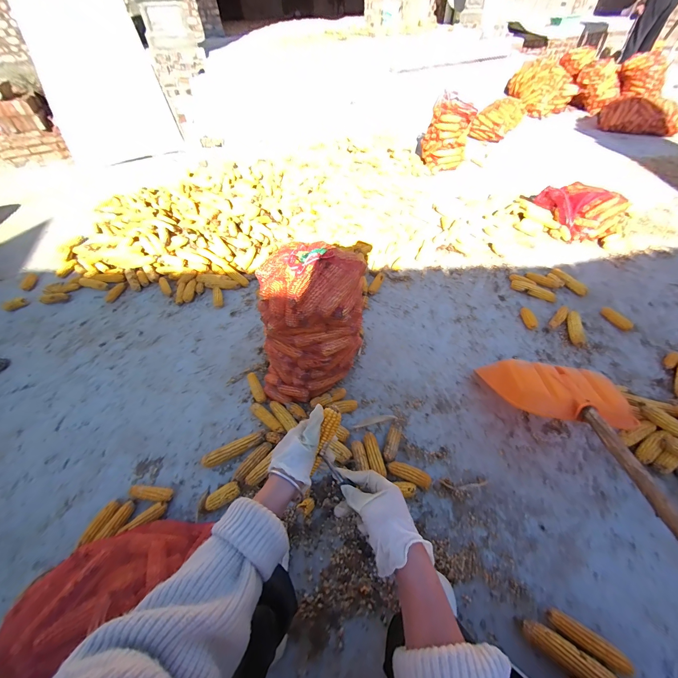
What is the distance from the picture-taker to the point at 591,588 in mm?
781

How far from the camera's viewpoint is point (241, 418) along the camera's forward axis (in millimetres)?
1094

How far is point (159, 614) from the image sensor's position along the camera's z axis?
0.930 feet

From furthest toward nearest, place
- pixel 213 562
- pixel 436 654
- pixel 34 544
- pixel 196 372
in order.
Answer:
pixel 196 372
pixel 34 544
pixel 213 562
pixel 436 654

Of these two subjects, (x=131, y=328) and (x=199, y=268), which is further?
(x=199, y=268)

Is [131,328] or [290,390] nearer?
[290,390]

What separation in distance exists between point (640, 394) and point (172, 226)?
8.460ft

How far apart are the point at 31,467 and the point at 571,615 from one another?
167.9 centimetres

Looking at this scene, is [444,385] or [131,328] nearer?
[444,385]

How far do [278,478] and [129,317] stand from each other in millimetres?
1503

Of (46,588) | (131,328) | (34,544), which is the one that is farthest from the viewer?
(131,328)

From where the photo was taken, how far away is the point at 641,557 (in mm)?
819

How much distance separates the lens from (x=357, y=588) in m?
0.767

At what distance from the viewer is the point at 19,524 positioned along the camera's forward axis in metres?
0.912

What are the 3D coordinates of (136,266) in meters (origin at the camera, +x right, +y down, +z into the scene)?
(-1.166, -0.417, 1.721)

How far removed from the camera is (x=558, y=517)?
0.882 m

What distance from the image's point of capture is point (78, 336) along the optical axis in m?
1.456

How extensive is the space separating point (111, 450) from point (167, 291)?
0.876 metres

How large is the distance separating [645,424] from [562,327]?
0.486m

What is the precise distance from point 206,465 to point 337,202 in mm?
1799

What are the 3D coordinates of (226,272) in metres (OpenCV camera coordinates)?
(-0.642, -0.380, 1.707)

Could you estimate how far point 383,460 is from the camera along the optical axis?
958 millimetres

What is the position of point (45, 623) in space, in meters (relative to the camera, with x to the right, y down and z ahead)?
(-0.629, 0.610, 0.640)
